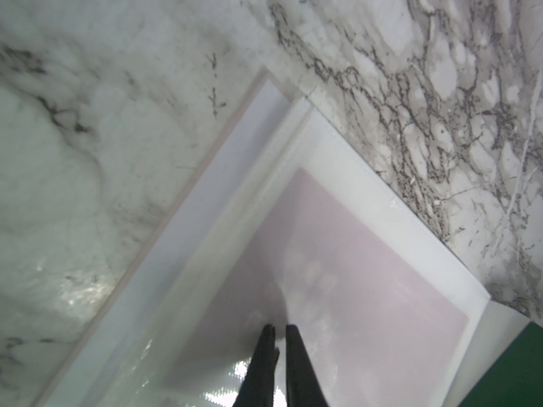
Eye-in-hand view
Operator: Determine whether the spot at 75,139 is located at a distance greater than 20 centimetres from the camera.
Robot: No
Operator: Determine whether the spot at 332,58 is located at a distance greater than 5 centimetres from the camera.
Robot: Yes
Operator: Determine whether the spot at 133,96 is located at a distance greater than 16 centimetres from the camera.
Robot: No
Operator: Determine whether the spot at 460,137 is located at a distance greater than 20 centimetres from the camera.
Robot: No
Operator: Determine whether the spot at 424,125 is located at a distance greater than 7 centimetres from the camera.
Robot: Yes
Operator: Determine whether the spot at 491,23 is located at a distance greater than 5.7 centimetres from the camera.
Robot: Yes
